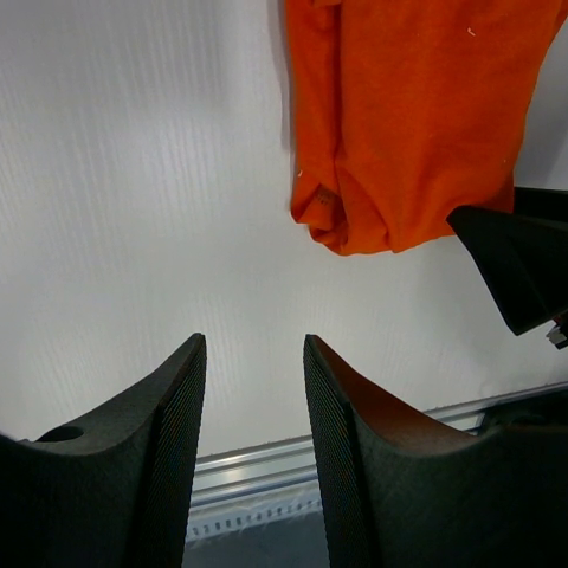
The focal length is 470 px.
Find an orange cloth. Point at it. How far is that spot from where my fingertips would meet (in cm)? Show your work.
Where the fingertips would meet: at (253, 343), depth: about 14.9 cm
Orange cloth: at (413, 89), depth: about 22.8 cm
Ahead = object depth - fingertip depth = 22.8 - 14.9 = 7.9 cm
Right of the fingertips: about 7.7 cm
Down from the fingertips: about -11.6 cm
Distance = sqrt(ahead^2 + right^2 + down^2) = sqrt(7.9^2 + 7.7^2 + (-11.6)^2) = 16.0 cm
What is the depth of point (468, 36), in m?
0.217
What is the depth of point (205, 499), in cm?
44.8
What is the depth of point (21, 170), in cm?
23.6
